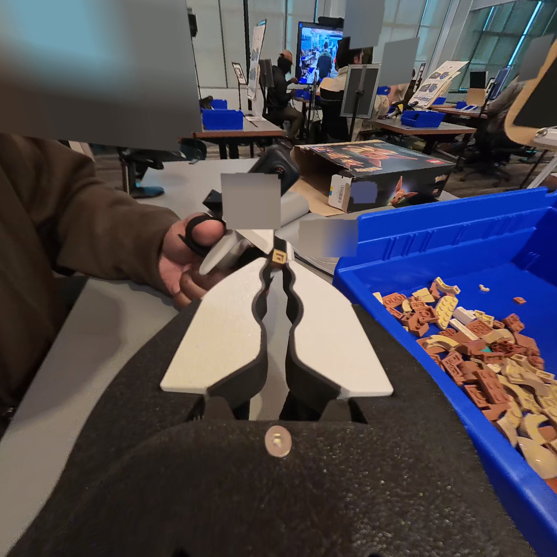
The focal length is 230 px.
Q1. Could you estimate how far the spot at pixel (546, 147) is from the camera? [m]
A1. 0.353 m

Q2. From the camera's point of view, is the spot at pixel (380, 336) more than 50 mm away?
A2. Yep

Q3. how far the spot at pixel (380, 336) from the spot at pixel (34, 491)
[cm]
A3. 24.5 cm

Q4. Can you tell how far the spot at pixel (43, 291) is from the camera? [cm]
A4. 25.3 cm

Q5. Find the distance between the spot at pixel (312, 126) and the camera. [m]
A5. 3.738 m

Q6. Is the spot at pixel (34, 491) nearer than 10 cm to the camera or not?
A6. Nope

